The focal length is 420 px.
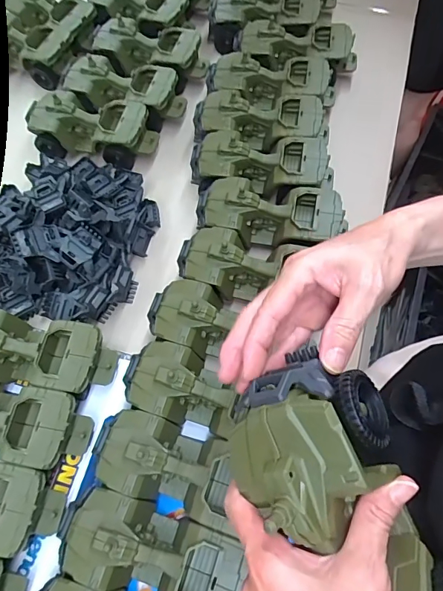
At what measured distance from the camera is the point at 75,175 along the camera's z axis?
0.627m

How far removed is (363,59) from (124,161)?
50.4cm

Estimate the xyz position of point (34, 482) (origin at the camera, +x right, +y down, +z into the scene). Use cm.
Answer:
(-18.6, 18.6, 41.7)

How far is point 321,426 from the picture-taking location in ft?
0.696

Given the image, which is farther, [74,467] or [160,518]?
[74,467]

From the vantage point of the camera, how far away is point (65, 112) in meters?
0.600

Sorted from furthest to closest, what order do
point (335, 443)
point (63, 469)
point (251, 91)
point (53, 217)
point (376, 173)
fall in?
point (376, 173)
point (251, 91)
point (53, 217)
point (63, 469)
point (335, 443)

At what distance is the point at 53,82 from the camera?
2.282ft

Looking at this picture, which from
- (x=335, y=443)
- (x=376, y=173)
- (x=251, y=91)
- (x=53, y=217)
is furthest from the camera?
(x=376, y=173)

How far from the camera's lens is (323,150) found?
0.567m

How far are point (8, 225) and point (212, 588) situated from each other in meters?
0.456

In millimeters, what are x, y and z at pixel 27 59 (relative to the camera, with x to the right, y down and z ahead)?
(-307, -373, 664)

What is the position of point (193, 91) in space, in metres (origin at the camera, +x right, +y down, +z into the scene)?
(-0.047, -0.341, 0.702)

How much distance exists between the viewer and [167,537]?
427 mm

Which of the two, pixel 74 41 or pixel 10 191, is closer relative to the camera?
pixel 10 191

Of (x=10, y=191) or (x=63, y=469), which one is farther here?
(x=10, y=191)

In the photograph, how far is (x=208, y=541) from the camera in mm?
388

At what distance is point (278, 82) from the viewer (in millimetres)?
622

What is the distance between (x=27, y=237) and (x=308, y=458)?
0.460m

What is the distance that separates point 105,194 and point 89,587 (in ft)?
1.531

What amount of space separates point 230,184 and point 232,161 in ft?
0.135

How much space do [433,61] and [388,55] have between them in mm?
183

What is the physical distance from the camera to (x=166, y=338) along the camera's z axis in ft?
1.544
